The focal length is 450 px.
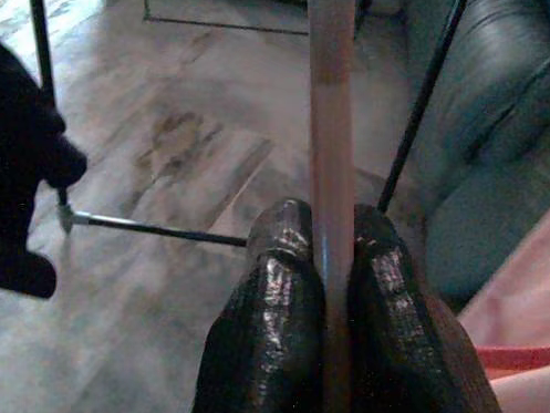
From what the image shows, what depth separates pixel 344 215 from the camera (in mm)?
74

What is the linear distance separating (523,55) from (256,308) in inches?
25.23

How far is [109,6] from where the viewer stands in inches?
45.16

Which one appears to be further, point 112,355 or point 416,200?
point 416,200

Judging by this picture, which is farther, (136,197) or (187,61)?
(187,61)

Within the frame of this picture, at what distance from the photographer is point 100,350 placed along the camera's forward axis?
0.725 meters

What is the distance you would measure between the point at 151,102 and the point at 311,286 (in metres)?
1.006

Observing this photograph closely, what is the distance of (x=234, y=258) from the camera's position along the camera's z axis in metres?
0.838

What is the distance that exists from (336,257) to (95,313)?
76.7cm

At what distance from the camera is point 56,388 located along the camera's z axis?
2.259 feet

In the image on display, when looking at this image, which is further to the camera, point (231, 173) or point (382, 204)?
point (231, 173)

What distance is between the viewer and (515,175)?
0.593m

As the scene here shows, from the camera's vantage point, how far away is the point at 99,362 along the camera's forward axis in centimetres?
71.5

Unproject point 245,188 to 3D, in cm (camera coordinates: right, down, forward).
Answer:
(-6.1, -3.6, 91.6)

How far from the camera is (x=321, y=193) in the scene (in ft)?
0.248

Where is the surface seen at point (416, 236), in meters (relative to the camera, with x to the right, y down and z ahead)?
(0.281, 0.059, 0.887)

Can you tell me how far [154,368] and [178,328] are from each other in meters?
0.072
